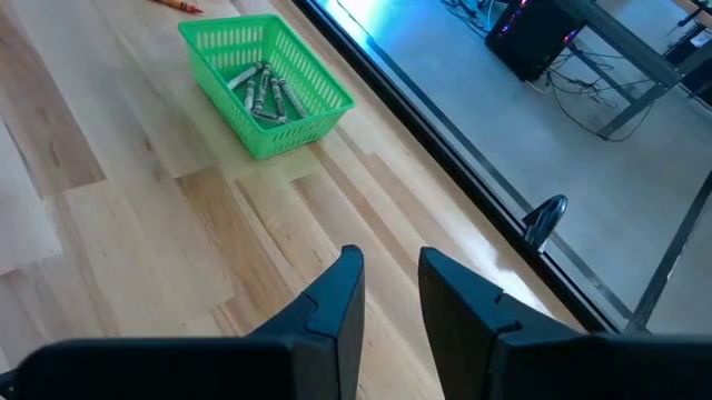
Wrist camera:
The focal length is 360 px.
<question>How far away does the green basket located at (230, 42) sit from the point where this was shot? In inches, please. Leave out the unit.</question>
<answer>15.0</answer>
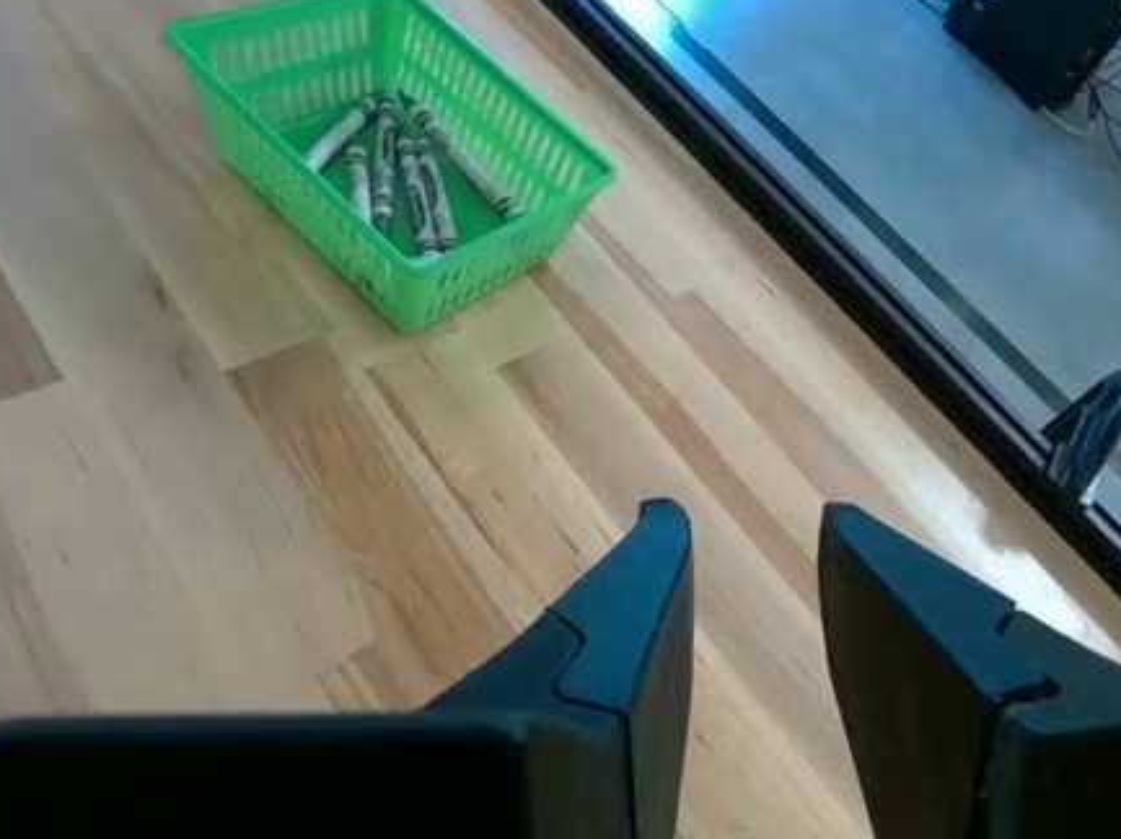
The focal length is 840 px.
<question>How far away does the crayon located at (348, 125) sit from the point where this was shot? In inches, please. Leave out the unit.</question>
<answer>15.3</answer>
